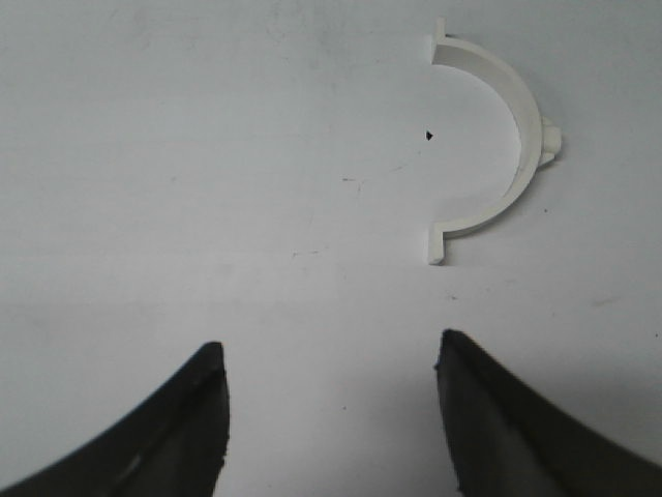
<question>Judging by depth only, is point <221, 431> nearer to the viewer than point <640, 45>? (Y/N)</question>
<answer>Y</answer>
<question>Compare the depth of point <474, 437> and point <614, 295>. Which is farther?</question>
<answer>Point <614, 295></answer>
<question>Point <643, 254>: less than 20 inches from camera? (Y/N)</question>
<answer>Y</answer>
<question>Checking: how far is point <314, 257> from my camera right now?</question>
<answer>About 11.9 inches</answer>
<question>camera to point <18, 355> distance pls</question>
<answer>About 11.8 inches</answer>
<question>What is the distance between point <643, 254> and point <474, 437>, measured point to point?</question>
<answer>About 10.0 inches</answer>
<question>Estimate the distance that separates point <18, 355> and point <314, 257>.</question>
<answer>About 7.2 inches</answer>
